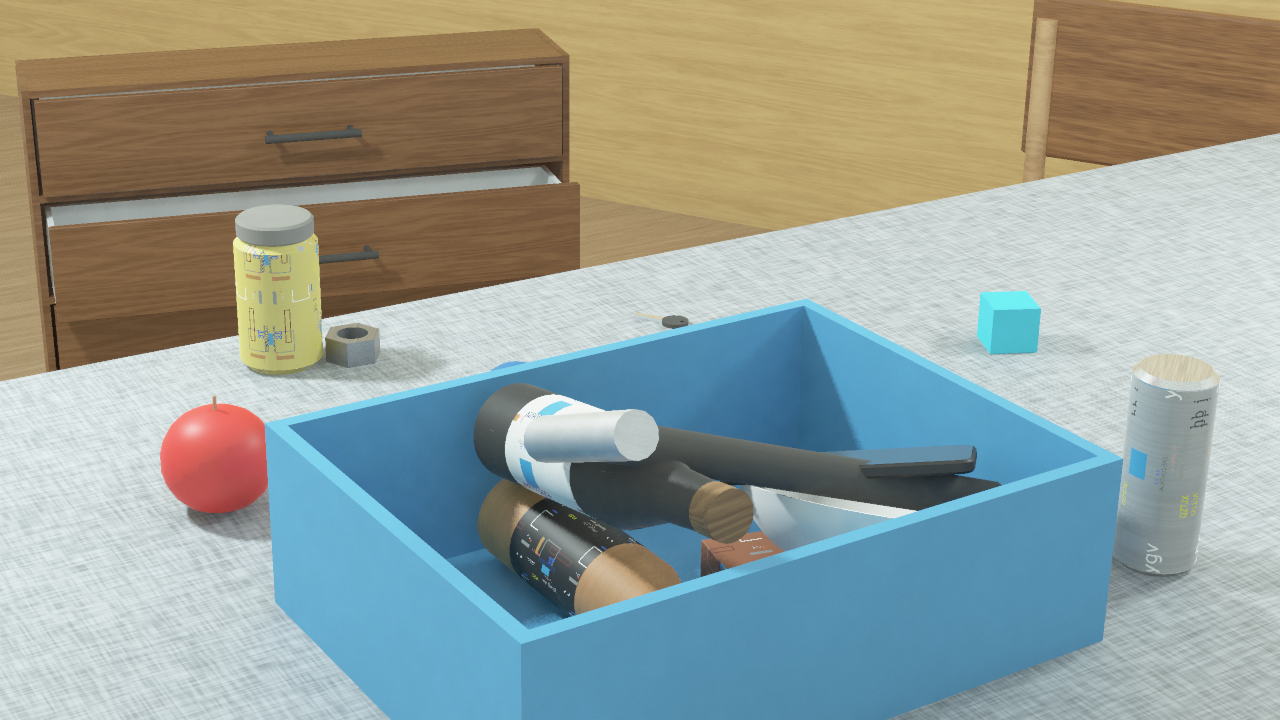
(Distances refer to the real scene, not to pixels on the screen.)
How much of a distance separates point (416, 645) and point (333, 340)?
21.60 inches

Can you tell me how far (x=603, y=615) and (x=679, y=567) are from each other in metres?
0.297

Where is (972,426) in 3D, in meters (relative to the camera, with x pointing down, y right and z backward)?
(0.041, 0.206, -1.305)

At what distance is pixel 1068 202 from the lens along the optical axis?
203.0 centimetres

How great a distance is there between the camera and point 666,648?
3.485 ft

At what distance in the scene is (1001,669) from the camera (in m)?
1.215

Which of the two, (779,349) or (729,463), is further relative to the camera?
(779,349)

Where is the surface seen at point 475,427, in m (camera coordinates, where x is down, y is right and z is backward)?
(0.041, -0.100, -1.283)

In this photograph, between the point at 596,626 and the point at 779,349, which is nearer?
the point at 596,626

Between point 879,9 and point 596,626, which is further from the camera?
point 879,9

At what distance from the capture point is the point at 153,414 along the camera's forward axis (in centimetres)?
154.0

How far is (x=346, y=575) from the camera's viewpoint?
1.179 metres

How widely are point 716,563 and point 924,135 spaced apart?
3.060 metres

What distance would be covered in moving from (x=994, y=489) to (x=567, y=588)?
0.253 metres

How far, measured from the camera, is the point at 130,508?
1.399 m

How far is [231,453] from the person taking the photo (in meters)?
1.358

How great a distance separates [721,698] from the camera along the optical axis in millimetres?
1096

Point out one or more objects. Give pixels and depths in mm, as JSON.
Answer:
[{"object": "key", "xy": [666, 320], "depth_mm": 1719}, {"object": "can", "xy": [1165, 464], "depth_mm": 1299}]
